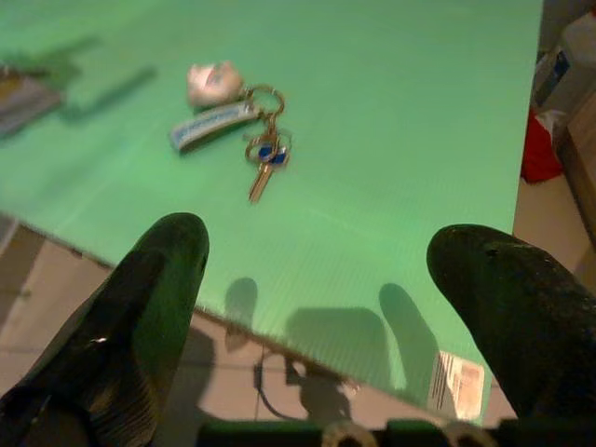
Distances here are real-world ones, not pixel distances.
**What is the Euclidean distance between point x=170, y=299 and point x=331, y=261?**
roughly 5.0 in

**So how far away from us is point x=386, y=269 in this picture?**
roughly 7.5 in

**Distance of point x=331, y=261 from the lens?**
roughly 7.6 in

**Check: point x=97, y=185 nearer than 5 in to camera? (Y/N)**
N

